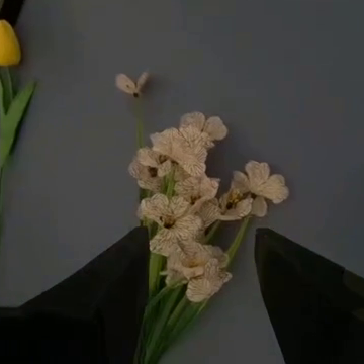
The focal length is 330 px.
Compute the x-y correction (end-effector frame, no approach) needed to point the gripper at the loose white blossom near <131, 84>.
4 centimeters left, then 4 centimeters up

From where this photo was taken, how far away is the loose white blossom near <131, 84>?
approximately 24 centimeters

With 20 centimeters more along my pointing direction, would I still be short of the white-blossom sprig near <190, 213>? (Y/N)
N

